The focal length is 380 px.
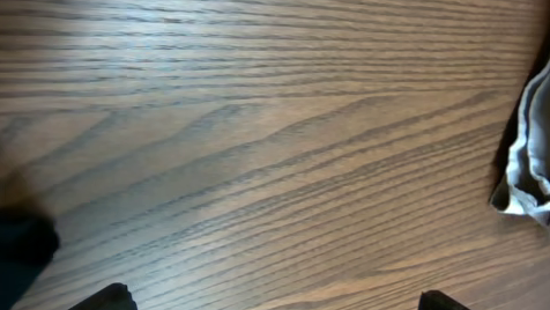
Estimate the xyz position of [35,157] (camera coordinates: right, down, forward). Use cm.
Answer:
(-9.3, 0.1, 14.5)

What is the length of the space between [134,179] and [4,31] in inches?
2.80

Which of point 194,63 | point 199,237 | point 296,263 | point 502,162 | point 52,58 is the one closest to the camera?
point 52,58

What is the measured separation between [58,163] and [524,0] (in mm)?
284

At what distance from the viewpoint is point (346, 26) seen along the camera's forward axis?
0.625 ft

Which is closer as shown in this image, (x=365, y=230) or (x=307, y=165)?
(x=307, y=165)

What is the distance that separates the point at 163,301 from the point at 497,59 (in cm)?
25.4

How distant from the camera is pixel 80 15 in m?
0.139

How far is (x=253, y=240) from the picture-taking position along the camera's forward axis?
0.666 ft

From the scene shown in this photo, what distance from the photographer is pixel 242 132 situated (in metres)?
0.182

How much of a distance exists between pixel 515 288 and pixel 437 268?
13.9 centimetres

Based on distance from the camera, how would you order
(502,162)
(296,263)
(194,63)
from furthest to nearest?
1. (502,162)
2. (296,263)
3. (194,63)

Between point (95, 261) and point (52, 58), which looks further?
point (95, 261)

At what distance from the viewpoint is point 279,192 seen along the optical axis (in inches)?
7.94

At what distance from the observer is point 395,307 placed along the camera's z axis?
0.280 meters

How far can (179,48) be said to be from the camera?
0.519ft

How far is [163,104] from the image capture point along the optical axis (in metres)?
0.162

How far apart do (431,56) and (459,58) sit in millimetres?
24

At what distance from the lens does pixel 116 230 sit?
16.8 cm

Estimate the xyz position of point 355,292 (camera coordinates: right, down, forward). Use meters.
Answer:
(0.055, 0.094, 0.254)

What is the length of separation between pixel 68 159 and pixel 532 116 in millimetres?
297

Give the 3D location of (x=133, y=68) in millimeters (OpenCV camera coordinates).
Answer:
(-57, -34, 152)

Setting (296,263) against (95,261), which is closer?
(95,261)
